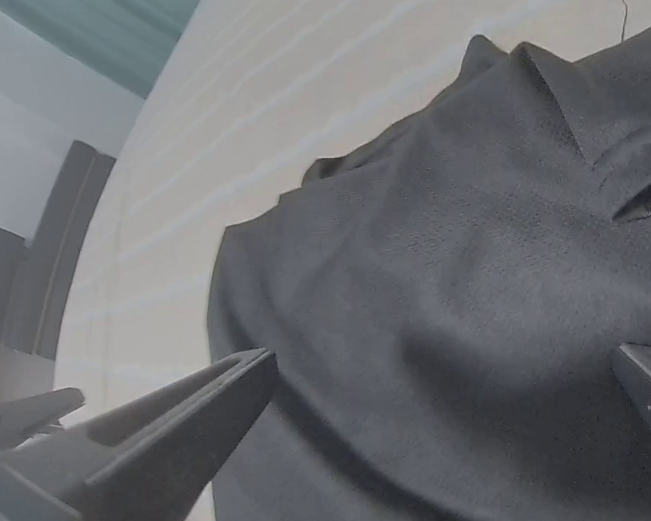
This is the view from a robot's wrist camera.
Looking at this photo, what's the depth of the spot at column 512, row 466? Answer in a sentence.
The camera is 99 millimetres from the spot at column 512, row 466.

How far away does the spot at column 582, row 214 sit from the point where this was shot? Answer in a sentence.
That's 97 millimetres.

Please tell me the depth of the spot at column 208, row 22 as seen from the camera. Answer in a sentence.
It's about 781 millimetres away.

checking depth order, the spot at column 334, row 230 or the spot at column 248, row 171 nearer the camera? Answer in a sentence.
The spot at column 334, row 230 is the nearer one.

i need the depth for the spot at column 424, row 72
Tell me briefly.
188 millimetres from the camera.

Need depth of the spot at column 347, row 106 from the camera. Tell me briefly.
About 234 millimetres.

